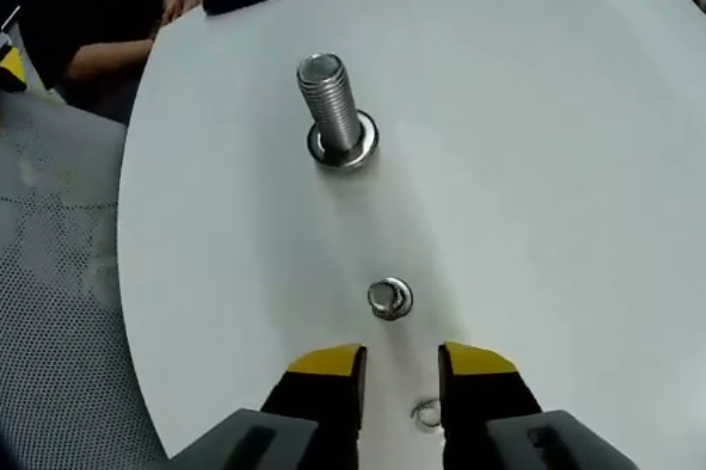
At which pixel can you see a white table, and how far away, in centimeters? Return JSON.
=> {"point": [583, 160], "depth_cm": 16}
Can you see the threaded steel stud? Return JSON.
=> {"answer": true}
At which pixel can you see a washer, and how far away, in centimeters? Return JSON.
=> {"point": [390, 298], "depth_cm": 14}
